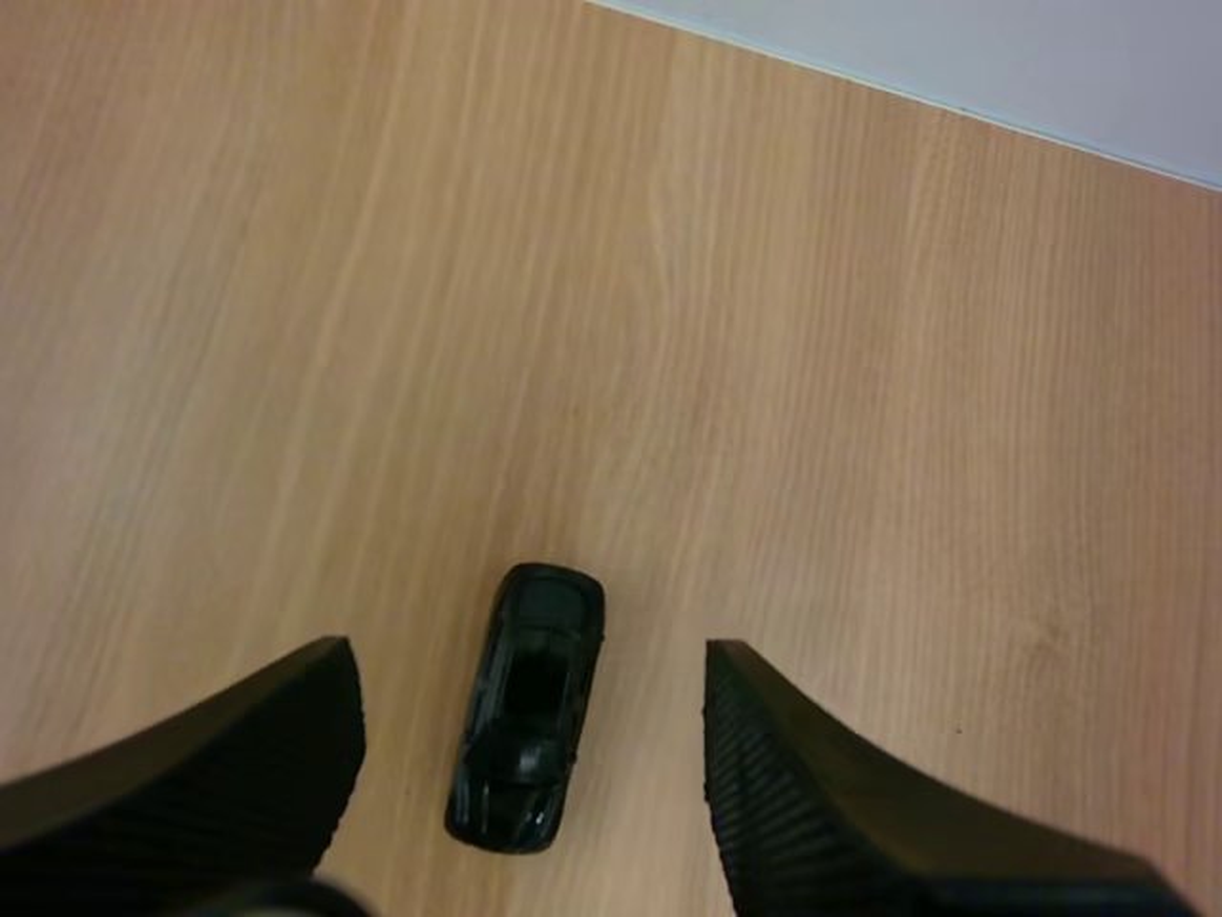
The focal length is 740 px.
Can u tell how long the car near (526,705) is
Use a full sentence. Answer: Measured end to end, the car near (526,705) is approximately 6.6cm.
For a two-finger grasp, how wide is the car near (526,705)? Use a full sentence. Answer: The car near (526,705) is roughly 2.7cm across.
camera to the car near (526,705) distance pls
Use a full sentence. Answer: From where the picture was taken, the car near (526,705) is about 16.8cm away.
